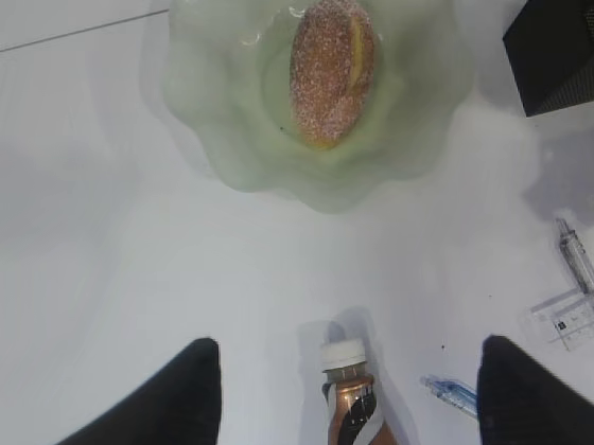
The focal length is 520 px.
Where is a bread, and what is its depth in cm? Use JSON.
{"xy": [333, 47], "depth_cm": 36.0}
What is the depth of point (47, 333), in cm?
39.2
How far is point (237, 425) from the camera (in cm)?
39.0
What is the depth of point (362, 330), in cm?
40.2
